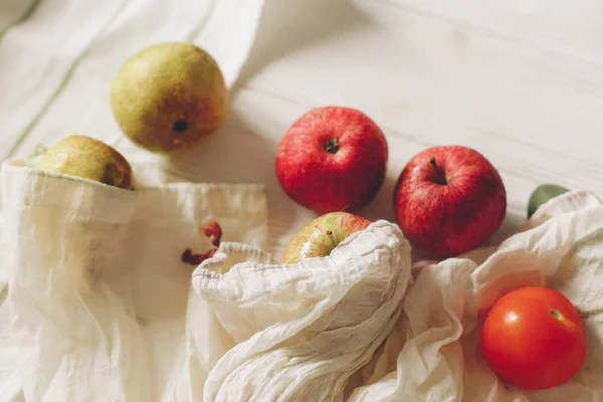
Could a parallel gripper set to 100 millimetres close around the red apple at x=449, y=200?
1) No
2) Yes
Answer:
2
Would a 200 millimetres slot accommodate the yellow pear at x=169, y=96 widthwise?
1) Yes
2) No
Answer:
1
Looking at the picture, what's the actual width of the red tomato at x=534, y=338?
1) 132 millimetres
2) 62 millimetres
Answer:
2
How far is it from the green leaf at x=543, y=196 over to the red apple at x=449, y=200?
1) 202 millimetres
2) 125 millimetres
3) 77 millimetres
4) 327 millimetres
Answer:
3
